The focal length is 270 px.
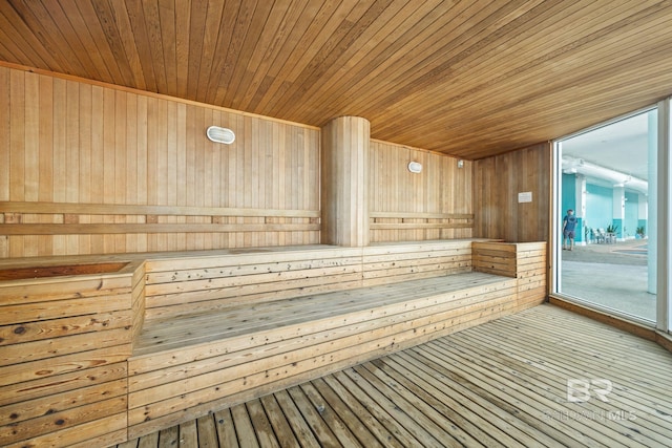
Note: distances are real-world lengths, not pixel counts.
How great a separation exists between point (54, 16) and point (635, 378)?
5.28 m

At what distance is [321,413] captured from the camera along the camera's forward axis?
1822mm

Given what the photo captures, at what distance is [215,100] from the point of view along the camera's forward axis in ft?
10.3

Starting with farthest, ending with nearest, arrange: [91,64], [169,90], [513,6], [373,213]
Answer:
[373,213], [169,90], [91,64], [513,6]

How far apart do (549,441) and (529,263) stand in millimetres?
3262

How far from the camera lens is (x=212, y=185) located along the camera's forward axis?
331cm

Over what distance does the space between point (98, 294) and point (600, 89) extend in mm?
4652

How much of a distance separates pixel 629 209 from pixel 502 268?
8.06 m

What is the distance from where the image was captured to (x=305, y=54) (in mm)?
2238

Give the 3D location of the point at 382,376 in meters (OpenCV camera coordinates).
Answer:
(0.40, 1.31, 2.29)

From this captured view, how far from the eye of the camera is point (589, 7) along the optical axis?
1.70 meters

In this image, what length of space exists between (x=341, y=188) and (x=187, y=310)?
2.27 meters

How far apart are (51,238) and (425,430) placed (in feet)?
11.9

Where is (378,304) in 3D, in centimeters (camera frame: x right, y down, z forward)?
(44, 83, 273)

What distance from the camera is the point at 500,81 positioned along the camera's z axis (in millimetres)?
2611

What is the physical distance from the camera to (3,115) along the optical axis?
7.93 feet

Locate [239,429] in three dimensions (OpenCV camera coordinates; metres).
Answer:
(-0.61, 1.30, 1.68)

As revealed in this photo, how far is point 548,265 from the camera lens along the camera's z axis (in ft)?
14.7

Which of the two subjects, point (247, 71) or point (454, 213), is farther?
point (454, 213)

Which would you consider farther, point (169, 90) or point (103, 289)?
point (169, 90)

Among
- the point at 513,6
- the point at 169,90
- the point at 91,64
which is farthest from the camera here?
the point at 169,90

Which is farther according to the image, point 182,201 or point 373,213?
point 373,213

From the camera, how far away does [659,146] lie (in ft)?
9.59
